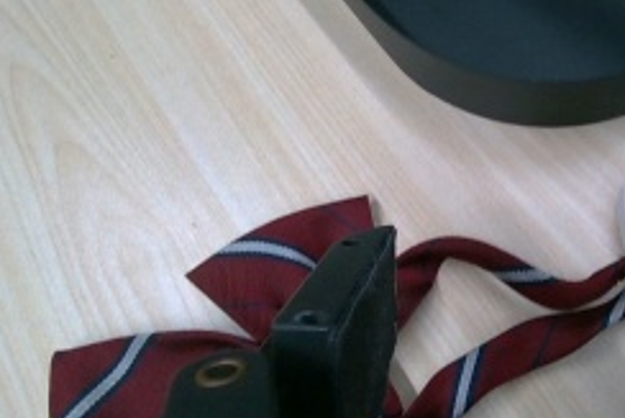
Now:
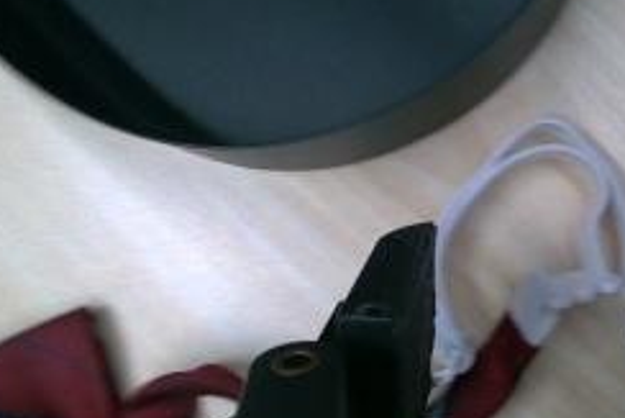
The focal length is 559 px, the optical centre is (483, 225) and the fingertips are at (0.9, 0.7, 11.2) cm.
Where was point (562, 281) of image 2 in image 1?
out of view
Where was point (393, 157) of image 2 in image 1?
[599, 126]
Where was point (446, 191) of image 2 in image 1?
out of view
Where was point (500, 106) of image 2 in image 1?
out of view
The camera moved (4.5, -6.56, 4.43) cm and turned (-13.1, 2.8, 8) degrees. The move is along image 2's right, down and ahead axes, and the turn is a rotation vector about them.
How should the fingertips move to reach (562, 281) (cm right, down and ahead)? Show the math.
Same point in image 1: out of view, so can't triangulate
Depth by eye ≈ 13.0 cm
Right of the camera = (x - centre x) · depth / focal length = (562 - 483) · 13.0 / 559 = 1.8 cm
Down from the camera = (y - centre y) · depth / focal length = (281 - 225) · 13.0 / 559 = 1.3 cm
Offset = (right, down, depth) - fingertips = (1.8, 1.3, 13.0) - (0.9, 0.7, 11.2) = (0.9, 0.6, 1.8) cm
Would closing now pinch that exact spot? maybe
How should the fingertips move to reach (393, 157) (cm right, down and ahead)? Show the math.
Same point in image 1: (599, 126)
Lens distortion: small
Without the rotation = (599, 126) rotated by (13.1, -2.8, -8) degrees = (553, -27)
Shift in y = -27 - 157 = -184 px
Pixels from centre = -27 - 225 = -252 px
Depth = (focal length · move down - pixels from centre · move ahead) / shift = (559 · (-6.56) - (-252) · 4.43) / (-184) = (-3667.04 - (-1116.36)) / (-184) = -2550.68 / (-184) = 13.9 cm
Right of the camera = (x - centre x) · depth / focal length = (393 - 483) · 13.9 / 559 = -2.2 cm
Down from the camera = (y - centre y) · depth / focal length = (157 - 225) · 13.9 / 559 = -1.7 cm
Offset = (right, down, depth) - fingertips = (-2.2, -1.7, 13.9) - (0.9, 0.7, 11.2) = (-3.1, -2.4, 2.7) cm
Would closing now pinch that exact spot? no
